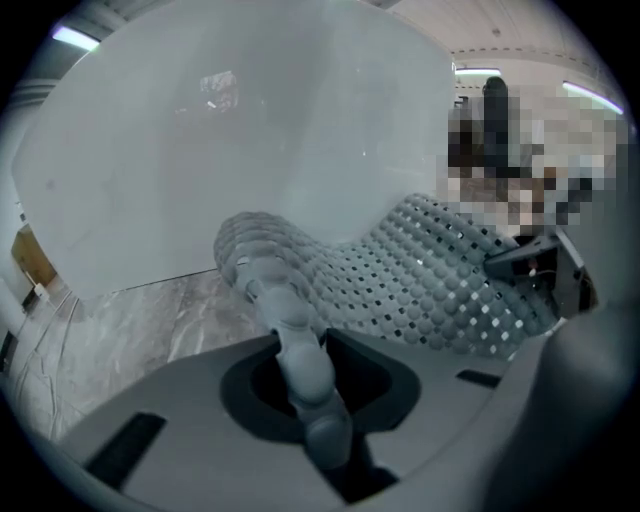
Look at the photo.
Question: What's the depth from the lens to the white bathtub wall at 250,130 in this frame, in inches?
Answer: Somewhere near 6.7 inches.

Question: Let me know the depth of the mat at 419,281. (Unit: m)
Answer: About 0.200 metres.

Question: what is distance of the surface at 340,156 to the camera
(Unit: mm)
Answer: It's 236 millimetres away.

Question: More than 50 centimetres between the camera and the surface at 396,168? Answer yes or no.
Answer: no

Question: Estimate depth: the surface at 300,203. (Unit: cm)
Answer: Around 26.7 centimetres.

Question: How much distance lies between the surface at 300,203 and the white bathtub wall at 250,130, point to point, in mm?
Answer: I get 144 millimetres.

